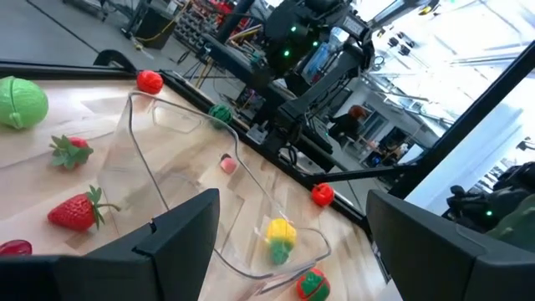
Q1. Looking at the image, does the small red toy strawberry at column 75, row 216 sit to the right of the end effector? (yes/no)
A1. no

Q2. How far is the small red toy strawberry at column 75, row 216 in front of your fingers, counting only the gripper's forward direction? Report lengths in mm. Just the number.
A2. 89

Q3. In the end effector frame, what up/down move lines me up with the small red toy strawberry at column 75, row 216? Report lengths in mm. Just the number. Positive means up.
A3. -67

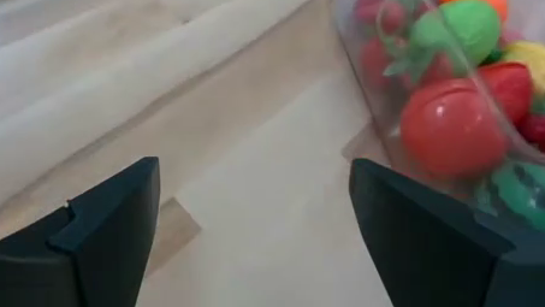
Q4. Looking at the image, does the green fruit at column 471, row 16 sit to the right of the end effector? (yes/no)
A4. yes

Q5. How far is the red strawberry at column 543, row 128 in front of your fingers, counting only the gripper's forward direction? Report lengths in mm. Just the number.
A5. 114

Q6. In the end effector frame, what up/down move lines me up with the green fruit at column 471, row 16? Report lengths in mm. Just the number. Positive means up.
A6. 24

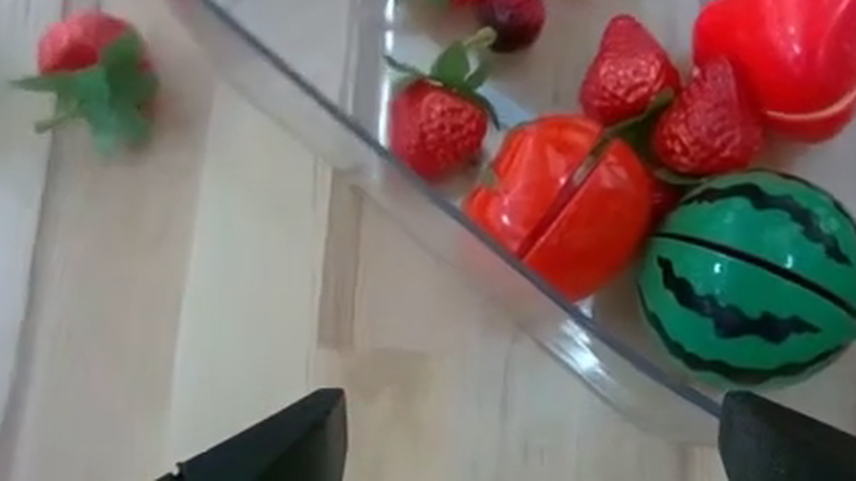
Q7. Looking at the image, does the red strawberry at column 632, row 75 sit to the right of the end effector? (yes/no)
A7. yes

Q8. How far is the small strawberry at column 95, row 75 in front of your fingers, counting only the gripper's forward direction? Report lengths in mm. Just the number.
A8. 116

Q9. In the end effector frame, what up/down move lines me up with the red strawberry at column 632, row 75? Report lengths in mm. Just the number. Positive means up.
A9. 51

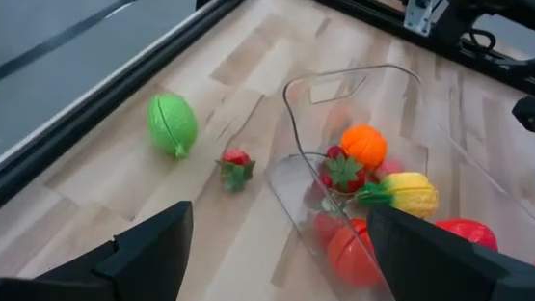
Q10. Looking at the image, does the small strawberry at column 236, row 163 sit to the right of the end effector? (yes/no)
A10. no

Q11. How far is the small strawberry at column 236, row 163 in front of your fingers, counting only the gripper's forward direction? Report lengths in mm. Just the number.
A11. 190

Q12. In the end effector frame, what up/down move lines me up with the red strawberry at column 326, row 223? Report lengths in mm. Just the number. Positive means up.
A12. -96

